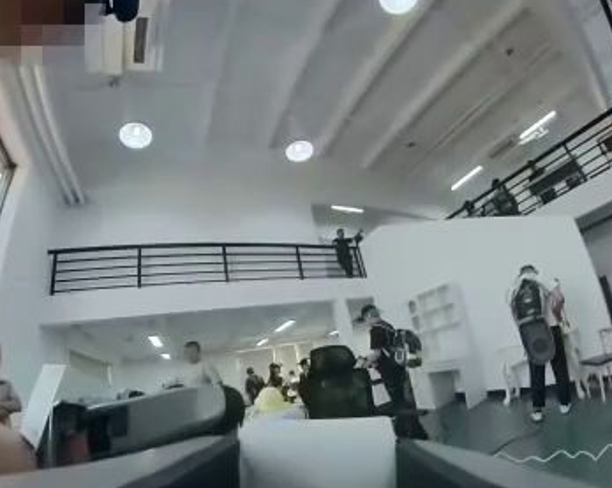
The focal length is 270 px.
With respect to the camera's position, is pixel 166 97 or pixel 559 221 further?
pixel 166 97

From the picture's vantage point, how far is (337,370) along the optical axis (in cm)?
158.9

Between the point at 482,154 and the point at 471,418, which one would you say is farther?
the point at 482,154

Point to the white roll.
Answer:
(314, 471)

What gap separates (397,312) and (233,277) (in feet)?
10.781

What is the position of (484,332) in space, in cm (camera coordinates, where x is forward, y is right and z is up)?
(330.5, 265.0, -119.4)

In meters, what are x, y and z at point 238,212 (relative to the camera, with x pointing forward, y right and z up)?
(5.749, -1.421, 0.698)

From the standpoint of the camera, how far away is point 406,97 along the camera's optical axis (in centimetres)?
592.6

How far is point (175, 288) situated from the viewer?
4.332 m

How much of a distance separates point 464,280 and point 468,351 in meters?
1.096

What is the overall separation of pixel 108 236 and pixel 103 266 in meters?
0.602

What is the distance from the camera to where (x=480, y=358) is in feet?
10.707

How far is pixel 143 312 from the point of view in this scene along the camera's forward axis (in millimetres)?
3935

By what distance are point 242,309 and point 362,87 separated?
16.934ft

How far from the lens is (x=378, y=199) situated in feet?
25.160

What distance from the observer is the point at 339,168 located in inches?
300.15

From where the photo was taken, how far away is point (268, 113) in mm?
5764

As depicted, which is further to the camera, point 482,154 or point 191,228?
point 482,154
